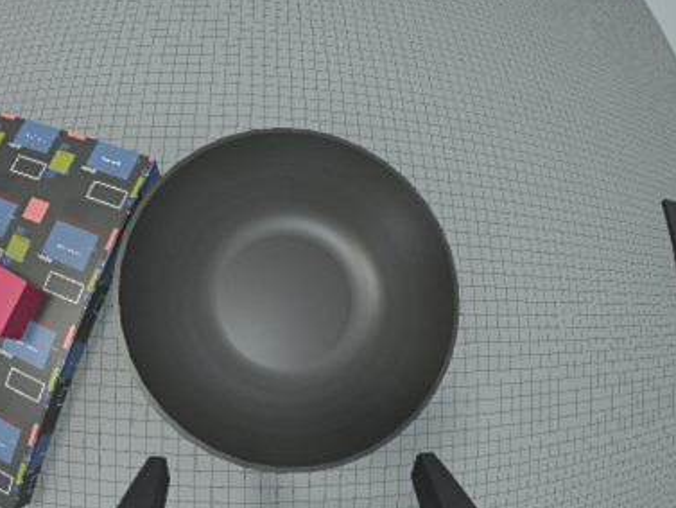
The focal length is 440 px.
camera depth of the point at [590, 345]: 29.6 cm.
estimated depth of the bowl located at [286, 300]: 24.1 cm.
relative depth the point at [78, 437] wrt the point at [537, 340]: -8.9 cm.
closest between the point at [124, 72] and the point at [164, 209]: The point at [164, 209].
